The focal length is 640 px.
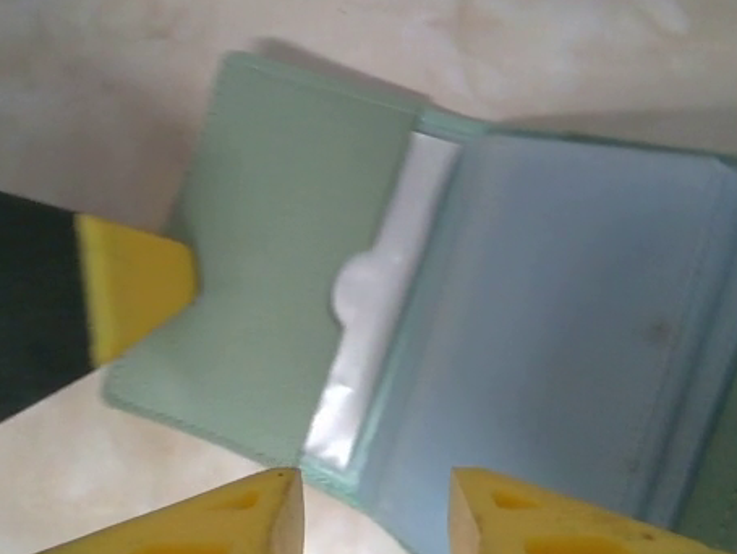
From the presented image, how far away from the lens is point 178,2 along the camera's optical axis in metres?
0.20

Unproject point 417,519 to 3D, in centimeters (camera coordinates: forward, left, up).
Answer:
(15.1, -1.1, -5.7)

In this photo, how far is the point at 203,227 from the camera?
190 millimetres

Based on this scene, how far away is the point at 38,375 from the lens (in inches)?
5.43

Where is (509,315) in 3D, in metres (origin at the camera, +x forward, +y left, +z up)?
(0.144, -0.032, -0.009)

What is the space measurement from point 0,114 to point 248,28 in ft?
0.34

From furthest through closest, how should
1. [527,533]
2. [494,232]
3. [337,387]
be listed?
[337,387], [494,232], [527,533]

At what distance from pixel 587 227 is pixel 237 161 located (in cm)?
10.3

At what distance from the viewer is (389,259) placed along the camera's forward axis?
170 millimetres

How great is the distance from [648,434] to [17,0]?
25.2cm

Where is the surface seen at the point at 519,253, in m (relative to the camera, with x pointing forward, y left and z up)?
(0.146, -0.035, 0.005)

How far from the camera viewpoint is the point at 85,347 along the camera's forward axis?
142mm

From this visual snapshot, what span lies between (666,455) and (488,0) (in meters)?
0.12

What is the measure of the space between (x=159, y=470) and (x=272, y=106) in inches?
4.45

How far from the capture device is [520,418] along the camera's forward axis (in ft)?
0.46

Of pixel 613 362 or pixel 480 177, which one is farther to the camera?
pixel 480 177

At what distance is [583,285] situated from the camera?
0.449 ft

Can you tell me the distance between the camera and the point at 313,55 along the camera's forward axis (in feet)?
0.60

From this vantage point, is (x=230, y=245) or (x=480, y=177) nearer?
(x=480, y=177)

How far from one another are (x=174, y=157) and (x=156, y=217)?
2.0cm

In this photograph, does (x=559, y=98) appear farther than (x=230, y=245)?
No

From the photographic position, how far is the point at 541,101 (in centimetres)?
15.9

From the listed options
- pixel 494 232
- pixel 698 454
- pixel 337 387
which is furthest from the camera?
pixel 337 387
